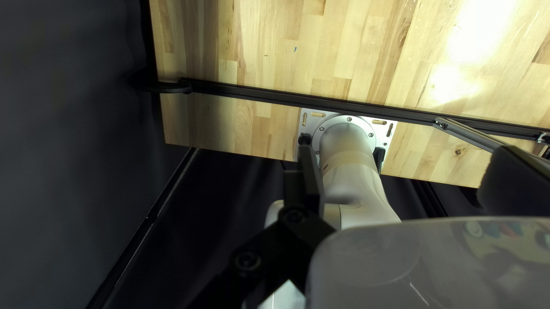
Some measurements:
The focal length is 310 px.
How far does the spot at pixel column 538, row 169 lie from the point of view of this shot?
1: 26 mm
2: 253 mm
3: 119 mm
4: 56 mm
3
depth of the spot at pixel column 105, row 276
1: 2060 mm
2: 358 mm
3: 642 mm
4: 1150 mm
3
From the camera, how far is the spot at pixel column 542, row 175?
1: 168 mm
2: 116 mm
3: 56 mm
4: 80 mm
2
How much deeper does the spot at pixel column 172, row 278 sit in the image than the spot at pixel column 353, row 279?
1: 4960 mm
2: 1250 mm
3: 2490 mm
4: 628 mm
4
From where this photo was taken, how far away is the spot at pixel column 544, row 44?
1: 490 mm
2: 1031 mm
1
